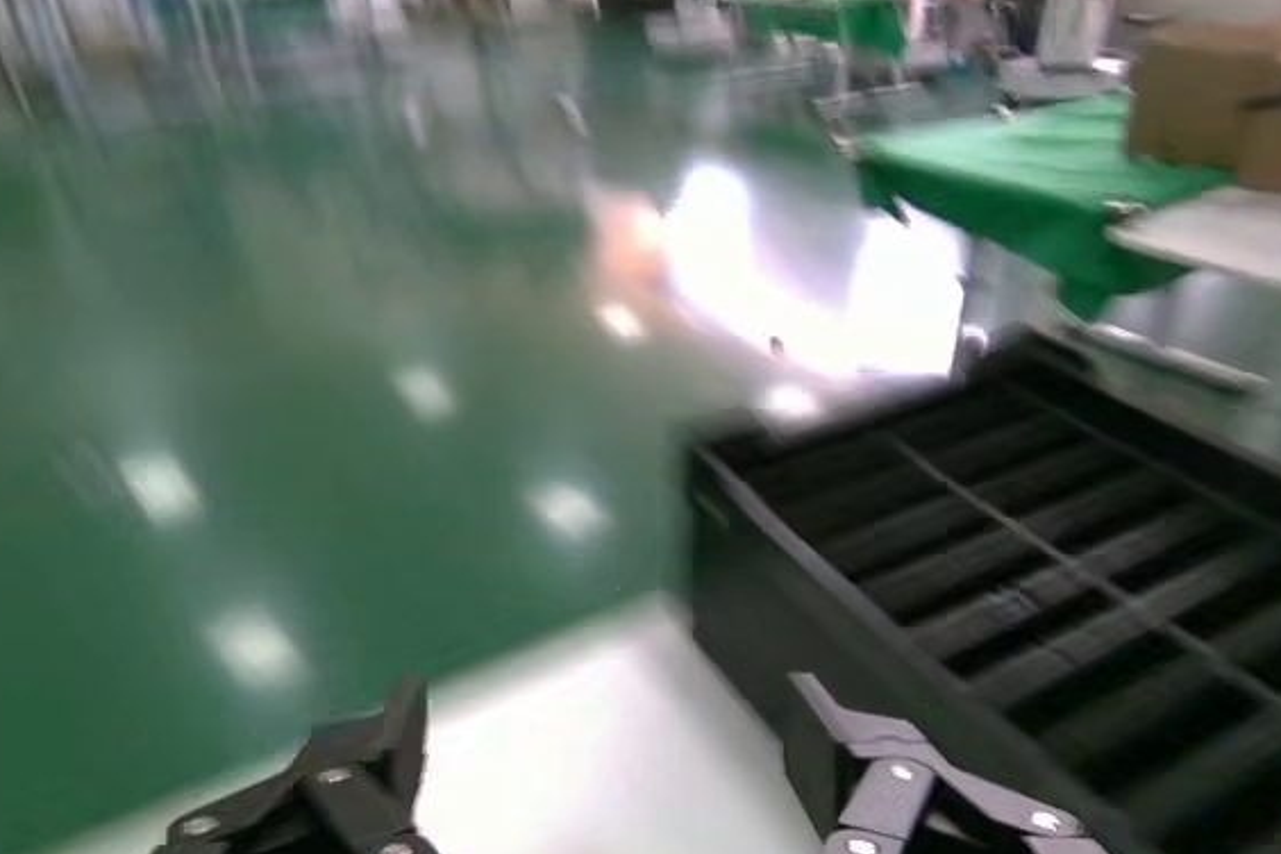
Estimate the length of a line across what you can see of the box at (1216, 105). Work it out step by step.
Real size ≈ 25.9 cm
Opposite edges: (1212, 167), (1223, 25)
Size in pixels = √((1223 − 1212)² + (167 − 25)²) = 142 px
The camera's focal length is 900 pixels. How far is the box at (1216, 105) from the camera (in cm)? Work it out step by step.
Depth = focal length × real size ÷ size in pixels = 900 × 25.9 ÷ 142 = 164.2 cm
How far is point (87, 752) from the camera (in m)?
1.493
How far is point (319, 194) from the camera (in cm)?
412.0
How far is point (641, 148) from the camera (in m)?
4.692
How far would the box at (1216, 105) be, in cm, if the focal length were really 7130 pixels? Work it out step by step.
Depth = focal length × real size ÷ size in pixels = 7130 × 25.9 ÷ 142 = 1300.5 cm
